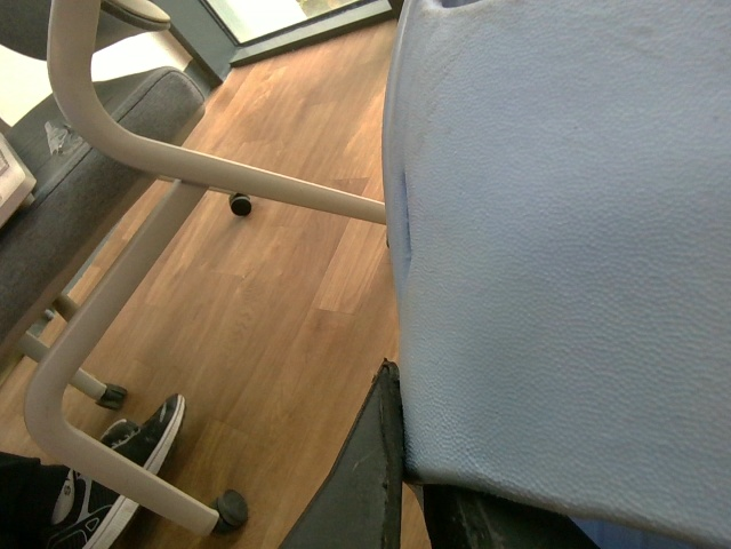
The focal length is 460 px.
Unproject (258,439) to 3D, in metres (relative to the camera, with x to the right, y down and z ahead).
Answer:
(-0.169, 0.255, 0.727)

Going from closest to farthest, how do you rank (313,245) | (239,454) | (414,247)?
(414,247) → (239,454) → (313,245)

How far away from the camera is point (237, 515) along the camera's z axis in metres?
0.644

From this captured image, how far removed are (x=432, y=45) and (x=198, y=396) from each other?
879mm

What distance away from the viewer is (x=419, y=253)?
77 mm

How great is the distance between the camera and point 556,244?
2.37 inches

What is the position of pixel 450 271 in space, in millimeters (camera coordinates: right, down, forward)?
(13, -1, 70)

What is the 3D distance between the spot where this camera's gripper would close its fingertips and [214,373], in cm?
83.5

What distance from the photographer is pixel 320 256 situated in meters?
0.890

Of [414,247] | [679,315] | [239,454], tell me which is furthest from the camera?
[239,454]

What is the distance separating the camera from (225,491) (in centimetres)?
69.7

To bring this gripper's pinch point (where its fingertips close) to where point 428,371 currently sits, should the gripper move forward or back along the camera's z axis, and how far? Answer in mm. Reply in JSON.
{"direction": "back", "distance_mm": 30}

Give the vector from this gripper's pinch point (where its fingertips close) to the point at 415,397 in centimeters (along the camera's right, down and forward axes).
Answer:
(0.0, -0.2, -2.6)

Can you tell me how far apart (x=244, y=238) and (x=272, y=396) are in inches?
16.60

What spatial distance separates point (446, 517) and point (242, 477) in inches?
28.44

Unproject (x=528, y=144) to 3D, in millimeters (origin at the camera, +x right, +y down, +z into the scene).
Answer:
(23, -19, 64)

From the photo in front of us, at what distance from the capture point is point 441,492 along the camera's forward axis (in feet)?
0.212

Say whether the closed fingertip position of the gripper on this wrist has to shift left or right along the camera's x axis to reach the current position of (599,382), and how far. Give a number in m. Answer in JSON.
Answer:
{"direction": "right", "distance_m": 0.021}

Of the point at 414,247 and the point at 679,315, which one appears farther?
the point at 414,247

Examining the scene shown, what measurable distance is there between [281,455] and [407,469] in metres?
0.681

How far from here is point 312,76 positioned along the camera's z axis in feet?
3.781

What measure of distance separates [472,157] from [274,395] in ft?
2.435

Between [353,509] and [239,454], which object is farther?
[239,454]

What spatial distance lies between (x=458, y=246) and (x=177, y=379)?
947 mm

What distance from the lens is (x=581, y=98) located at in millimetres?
62

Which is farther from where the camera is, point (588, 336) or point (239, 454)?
point (239, 454)

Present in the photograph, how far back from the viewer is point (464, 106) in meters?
0.071
